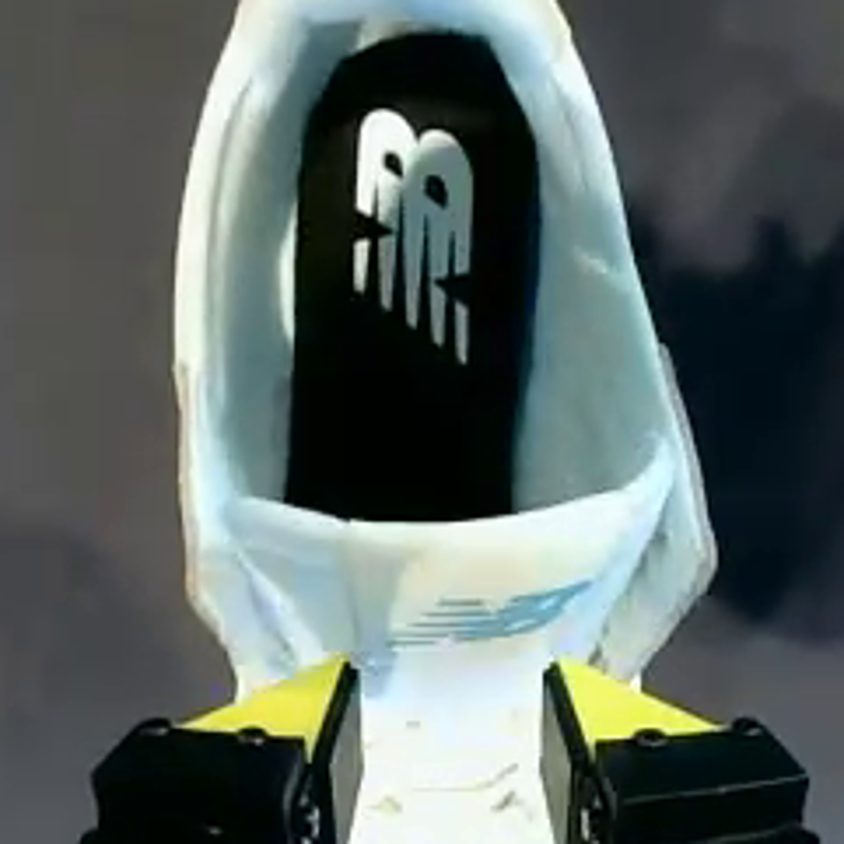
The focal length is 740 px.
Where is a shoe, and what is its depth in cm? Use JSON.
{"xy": [443, 478], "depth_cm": 18.5}
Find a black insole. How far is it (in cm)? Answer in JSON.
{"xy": [418, 176], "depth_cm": 16.9}
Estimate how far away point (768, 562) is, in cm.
23.6
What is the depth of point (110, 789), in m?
0.07
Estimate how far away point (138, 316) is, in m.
0.21
